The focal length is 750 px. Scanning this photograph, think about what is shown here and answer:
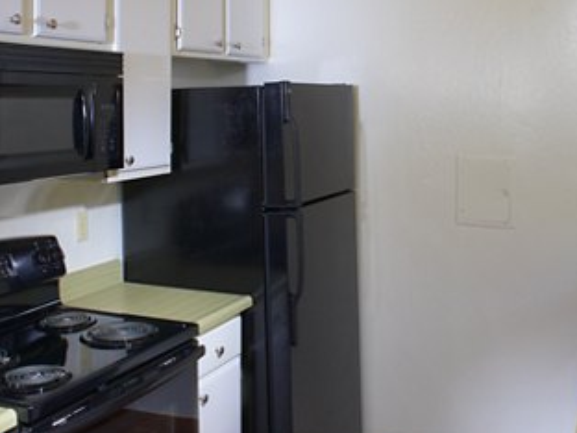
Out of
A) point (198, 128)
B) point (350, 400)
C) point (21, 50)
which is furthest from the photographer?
point (350, 400)

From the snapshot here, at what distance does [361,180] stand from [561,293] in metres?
0.98

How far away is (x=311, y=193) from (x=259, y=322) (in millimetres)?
534

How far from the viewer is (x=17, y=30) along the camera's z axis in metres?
2.12

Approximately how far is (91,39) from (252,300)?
1.10 metres

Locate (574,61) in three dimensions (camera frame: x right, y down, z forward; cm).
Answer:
(115, -62, 296)

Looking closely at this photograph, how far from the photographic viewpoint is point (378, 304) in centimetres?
344

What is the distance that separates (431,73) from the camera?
3.23m

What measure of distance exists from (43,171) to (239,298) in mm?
920

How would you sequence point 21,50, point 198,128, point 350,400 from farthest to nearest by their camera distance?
1. point 350,400
2. point 198,128
3. point 21,50

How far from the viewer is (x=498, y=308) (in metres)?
3.20

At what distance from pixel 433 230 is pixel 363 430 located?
1.00 meters

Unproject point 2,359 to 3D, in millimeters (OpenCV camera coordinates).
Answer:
(-793, 396, 2157)

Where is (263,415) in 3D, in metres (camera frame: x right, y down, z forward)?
(-0.09, 0.74, 2.87)

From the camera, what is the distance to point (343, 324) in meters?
3.28

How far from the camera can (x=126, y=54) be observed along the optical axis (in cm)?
254

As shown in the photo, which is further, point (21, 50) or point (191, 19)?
point (191, 19)

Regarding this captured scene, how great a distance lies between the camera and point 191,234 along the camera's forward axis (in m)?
2.93

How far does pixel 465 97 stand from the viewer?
125 inches

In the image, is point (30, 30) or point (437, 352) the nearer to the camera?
point (30, 30)

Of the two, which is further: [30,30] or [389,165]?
[389,165]

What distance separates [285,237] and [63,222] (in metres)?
0.81

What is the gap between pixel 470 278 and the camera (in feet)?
10.6
